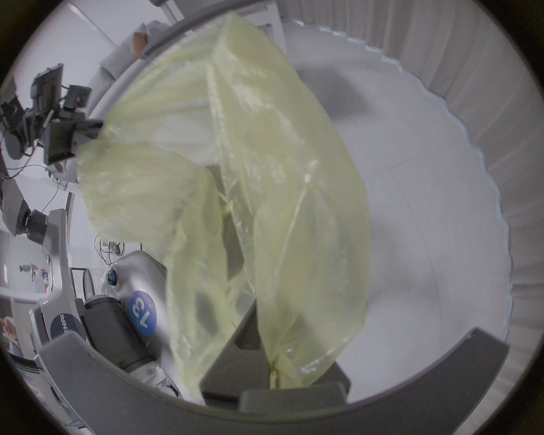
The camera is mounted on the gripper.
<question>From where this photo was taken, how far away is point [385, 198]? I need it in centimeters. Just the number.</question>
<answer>39.4</answer>
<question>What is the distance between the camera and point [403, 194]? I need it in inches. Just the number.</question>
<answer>15.1</answer>
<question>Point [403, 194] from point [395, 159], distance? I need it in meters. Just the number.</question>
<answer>0.134</answer>
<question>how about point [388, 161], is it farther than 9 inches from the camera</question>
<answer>yes</answer>
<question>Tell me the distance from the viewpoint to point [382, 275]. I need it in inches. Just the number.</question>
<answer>13.9</answer>
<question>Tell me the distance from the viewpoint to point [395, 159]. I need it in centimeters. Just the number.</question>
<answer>40.7</answer>
